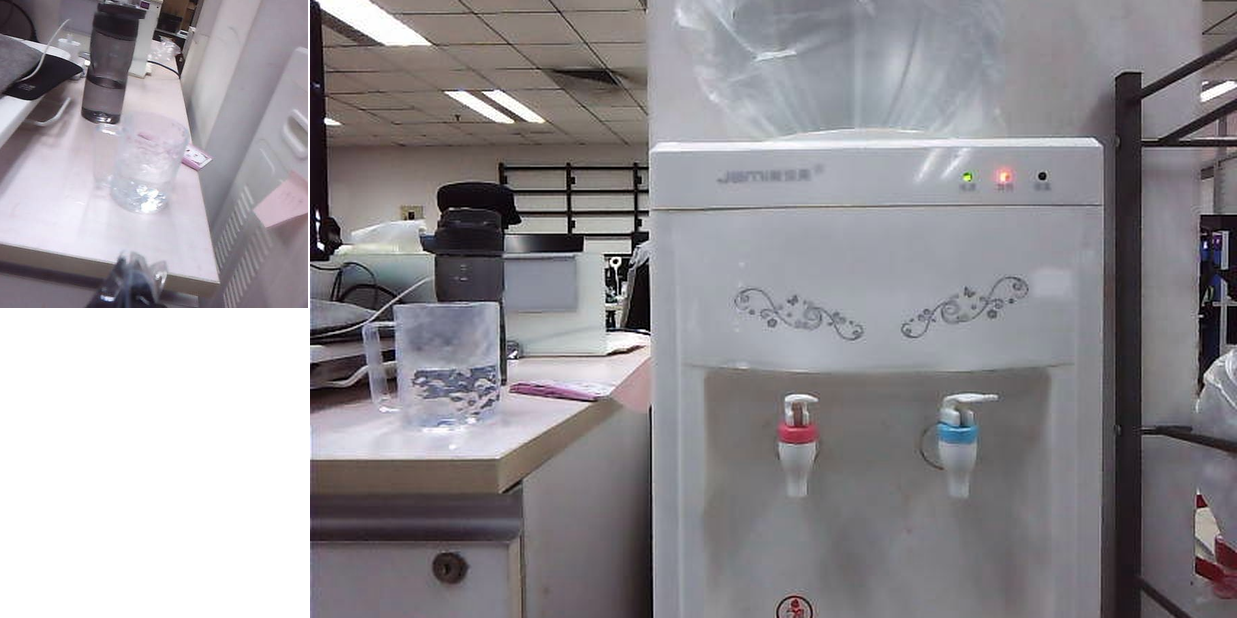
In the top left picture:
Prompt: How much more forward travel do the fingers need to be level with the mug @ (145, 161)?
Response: Roughly 21.8 cm

